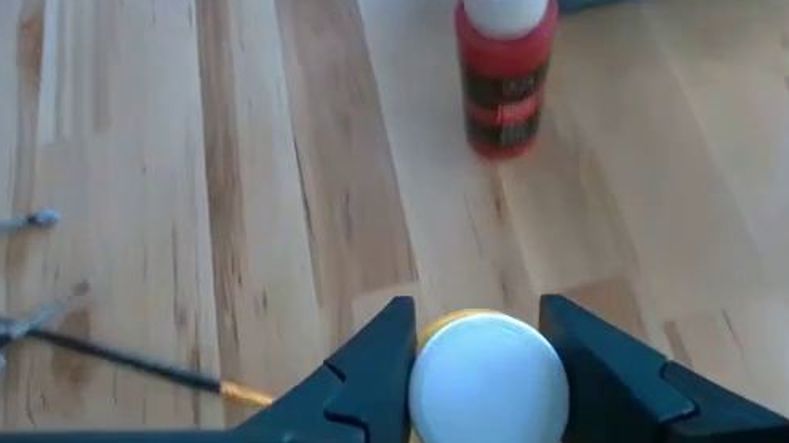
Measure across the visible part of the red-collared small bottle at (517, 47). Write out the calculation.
True size ≈ 3.0 cm
Edges: (460, 47), (551, 47)
Size in pixels = 551 - 460 = 91 px
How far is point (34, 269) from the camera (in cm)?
23.7
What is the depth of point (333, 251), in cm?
22.5
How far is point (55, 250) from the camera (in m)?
0.240
